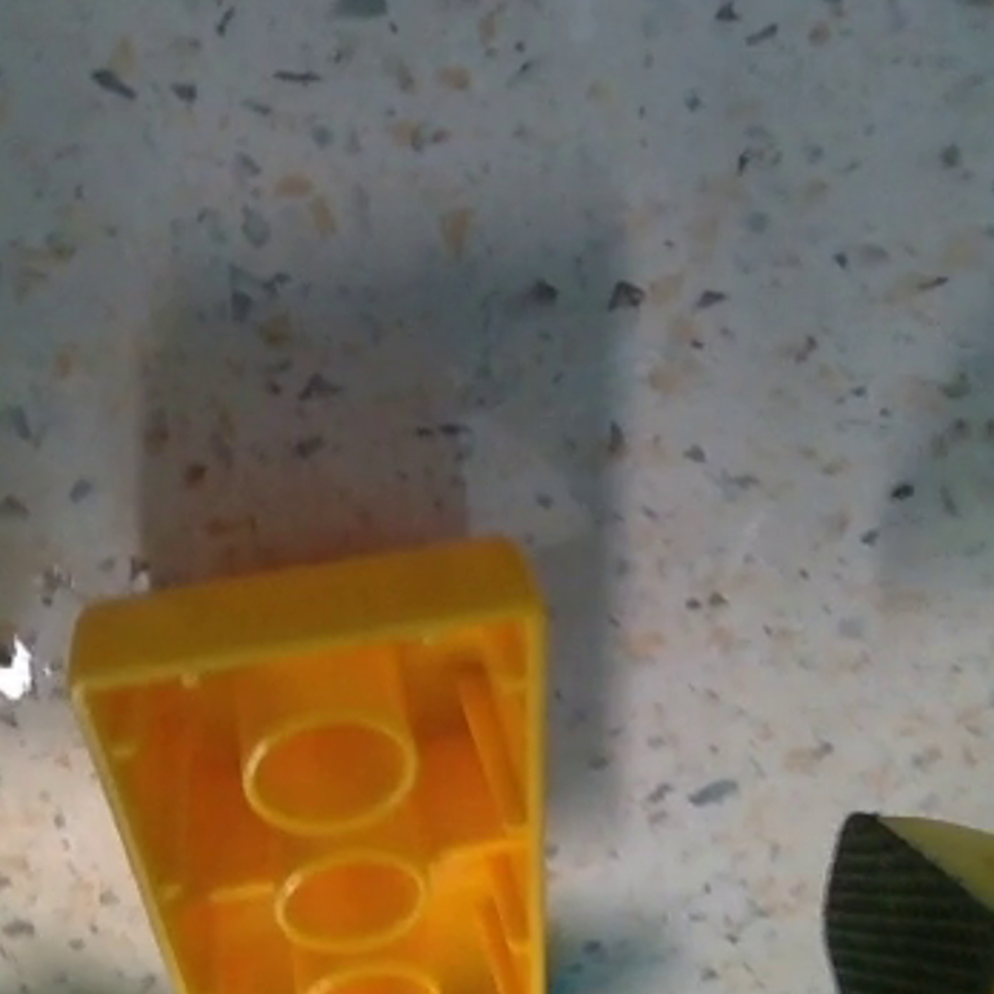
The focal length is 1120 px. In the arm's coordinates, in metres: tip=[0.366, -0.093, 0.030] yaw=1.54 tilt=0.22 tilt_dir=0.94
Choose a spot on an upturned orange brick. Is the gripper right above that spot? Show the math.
Upturned orange brick: pixel (321, 835)
Where the gripper would land: (391, 869)
Gap right in the picture: about -0.005 m
Gap up in the picture: about 0.007 m
Picture right, in the arm's axes = (cos(yaw), sin(yaw)) = (cos(1.54), sin(1.54)) = (0.031, 1.000)
Picture up, in the arm's axes = (-sin(yaw), cos(yaw)) = (-1.000, 0.031)
Move = gap right * picture right + gap up * picture up = -0.005 * (0.031, 1.000) + 0.007 * (-1.000, 0.031) = (-0.007, -0.005) m
Goal = tip + move = (0.366, -0.093) + (-0.007, -0.005) = (0.359, -0.098) m
Distance to move = sqrt((-0.007)^2 + (-0.005)^2) = 0.009 m
Lined up (within 0.02 m)? 0.009 < 0.02, so yes
